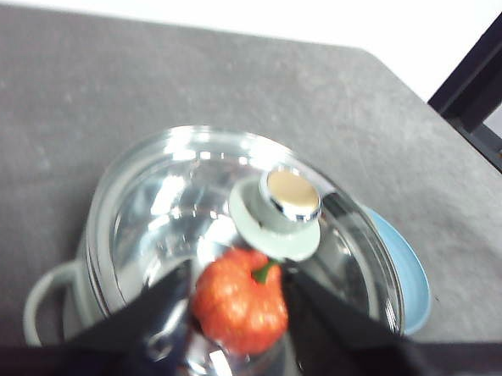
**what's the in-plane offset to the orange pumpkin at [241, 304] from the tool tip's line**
0.1 in to the right / 4.2 in down.

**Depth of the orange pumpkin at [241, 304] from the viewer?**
11.4 in.

